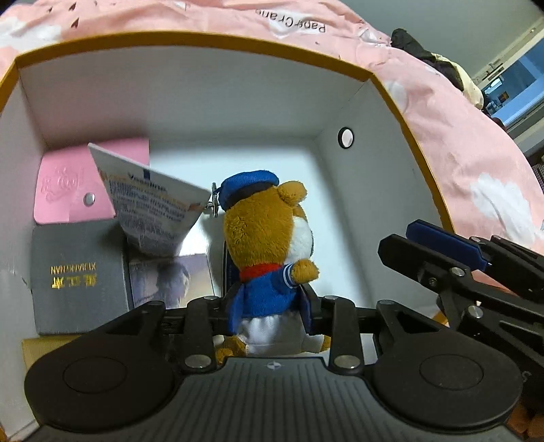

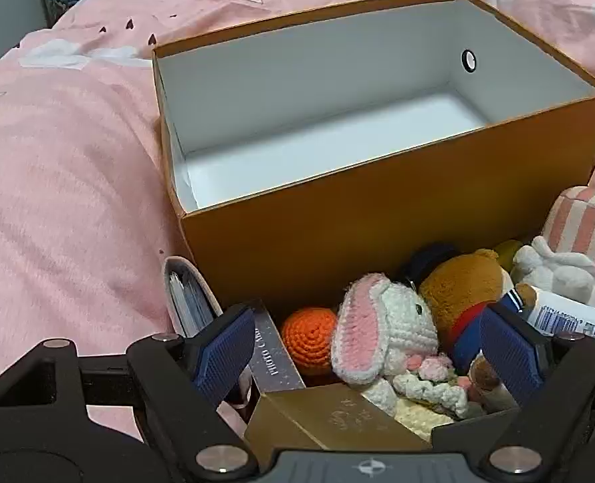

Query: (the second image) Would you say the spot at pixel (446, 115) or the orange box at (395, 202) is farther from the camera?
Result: The spot at pixel (446, 115)
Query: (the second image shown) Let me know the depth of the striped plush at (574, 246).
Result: About 0.276 metres
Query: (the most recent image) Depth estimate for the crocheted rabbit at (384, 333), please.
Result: About 0.257 metres
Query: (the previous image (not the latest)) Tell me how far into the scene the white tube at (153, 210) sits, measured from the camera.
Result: About 0.112 metres
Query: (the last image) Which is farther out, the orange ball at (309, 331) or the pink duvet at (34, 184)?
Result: The orange ball
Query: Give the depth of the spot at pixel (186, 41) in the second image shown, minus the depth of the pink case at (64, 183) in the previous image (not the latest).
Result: 0.236 metres
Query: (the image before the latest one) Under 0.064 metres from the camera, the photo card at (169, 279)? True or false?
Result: False
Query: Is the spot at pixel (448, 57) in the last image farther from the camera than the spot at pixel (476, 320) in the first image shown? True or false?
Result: True
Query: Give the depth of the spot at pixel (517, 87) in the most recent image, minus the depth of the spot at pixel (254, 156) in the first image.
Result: 0.144 metres
